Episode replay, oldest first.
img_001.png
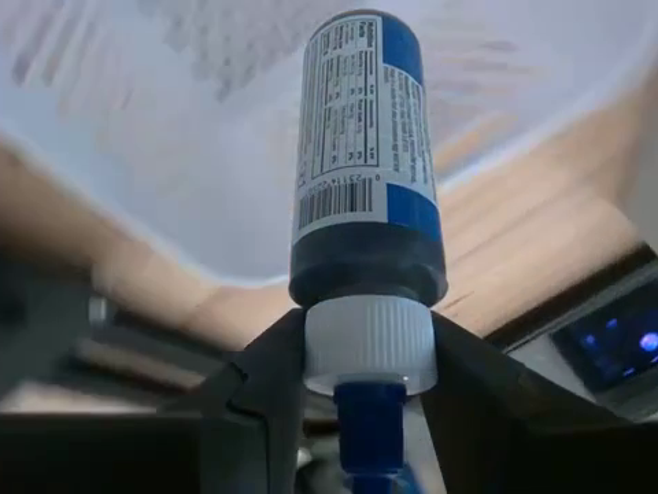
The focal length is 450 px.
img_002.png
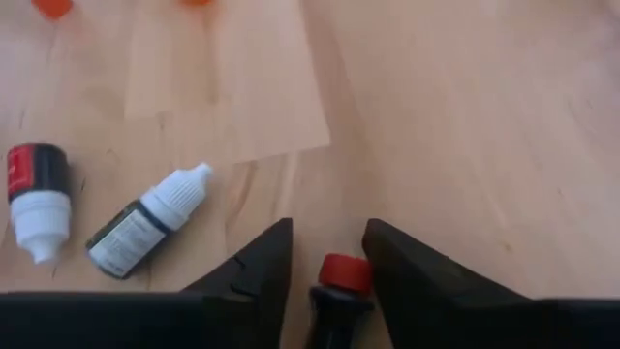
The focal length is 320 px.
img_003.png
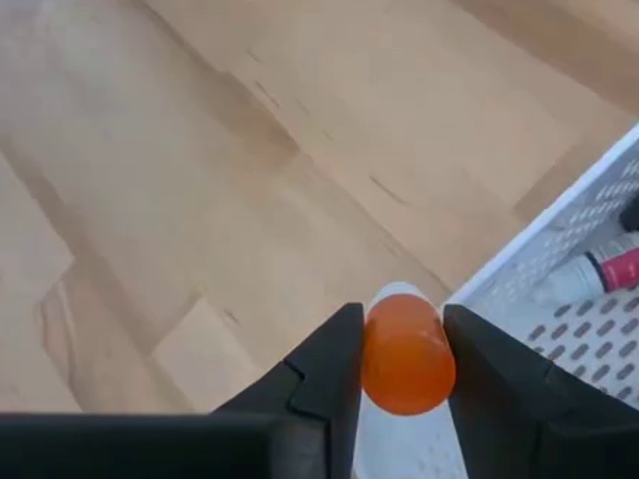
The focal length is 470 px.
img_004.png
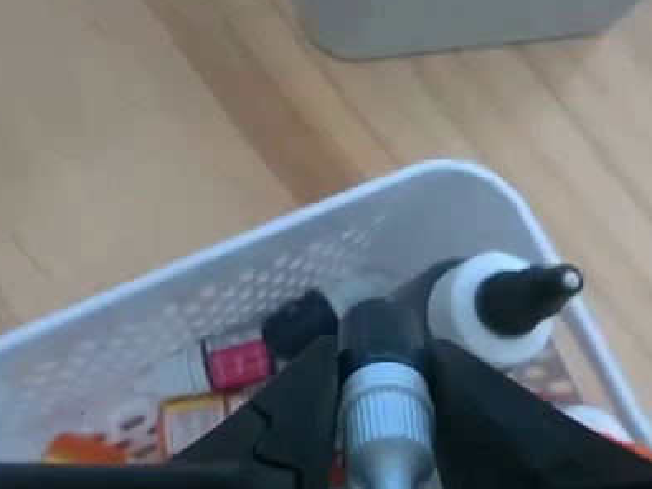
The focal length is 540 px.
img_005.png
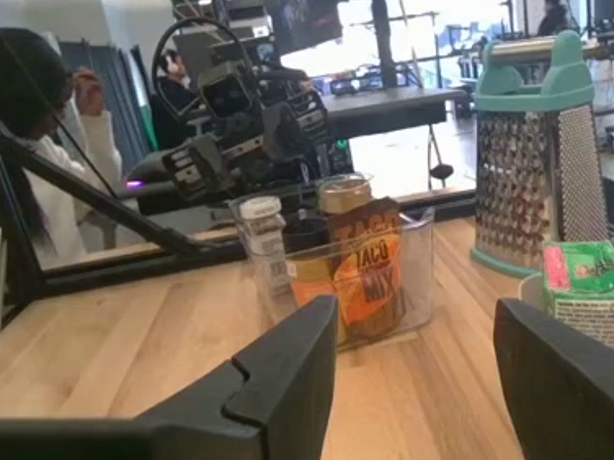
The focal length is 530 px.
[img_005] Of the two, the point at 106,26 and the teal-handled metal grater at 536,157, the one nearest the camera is the teal-handled metal grater at 536,157.
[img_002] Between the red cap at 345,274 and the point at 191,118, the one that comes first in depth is the red cap at 345,274.
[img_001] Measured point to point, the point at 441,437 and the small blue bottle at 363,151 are 6.2 centimeters apart.
